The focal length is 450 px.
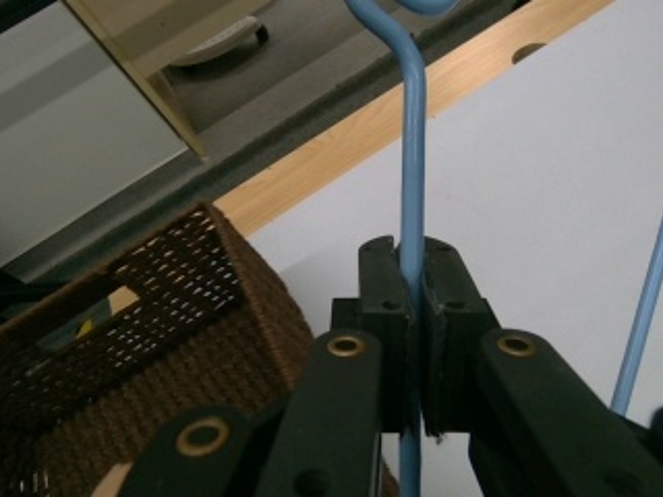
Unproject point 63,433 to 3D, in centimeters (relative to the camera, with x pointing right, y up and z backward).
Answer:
(-23.5, -16.3, -40.5)

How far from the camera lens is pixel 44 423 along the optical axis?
40.7 cm

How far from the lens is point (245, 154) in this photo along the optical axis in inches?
59.09

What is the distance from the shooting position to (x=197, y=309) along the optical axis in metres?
0.404

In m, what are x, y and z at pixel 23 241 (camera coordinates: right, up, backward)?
(-0.951, 0.023, -1.440)

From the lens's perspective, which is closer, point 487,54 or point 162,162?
point 487,54

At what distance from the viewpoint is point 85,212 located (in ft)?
4.834

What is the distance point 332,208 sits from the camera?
0.446 m

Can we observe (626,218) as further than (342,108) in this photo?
No

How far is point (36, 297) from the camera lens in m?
1.256

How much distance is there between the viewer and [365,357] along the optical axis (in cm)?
7.0

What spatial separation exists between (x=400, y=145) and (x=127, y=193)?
1274 mm

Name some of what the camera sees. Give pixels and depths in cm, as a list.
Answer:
- basket (166,319): 39.6 cm

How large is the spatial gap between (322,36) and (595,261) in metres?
1.611

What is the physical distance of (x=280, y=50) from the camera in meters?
1.742

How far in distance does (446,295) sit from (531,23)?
1.801ft

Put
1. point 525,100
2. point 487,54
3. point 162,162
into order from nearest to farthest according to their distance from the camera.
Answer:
point 525,100, point 487,54, point 162,162

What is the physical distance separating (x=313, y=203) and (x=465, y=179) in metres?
0.150
